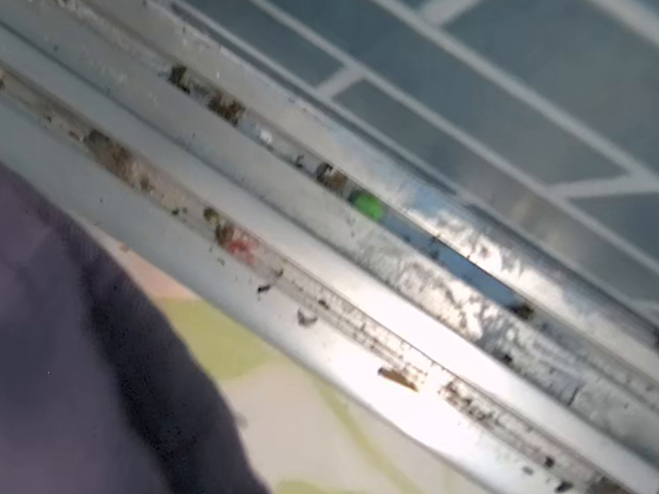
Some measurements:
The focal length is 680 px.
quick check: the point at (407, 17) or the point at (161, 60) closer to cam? The point at (407, 17)
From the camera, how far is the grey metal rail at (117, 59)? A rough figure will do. 223 millimetres
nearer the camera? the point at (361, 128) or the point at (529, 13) The point at (529, 13)
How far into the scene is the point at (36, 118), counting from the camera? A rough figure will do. 191 millimetres
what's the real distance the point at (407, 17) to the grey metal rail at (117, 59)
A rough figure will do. 111 millimetres
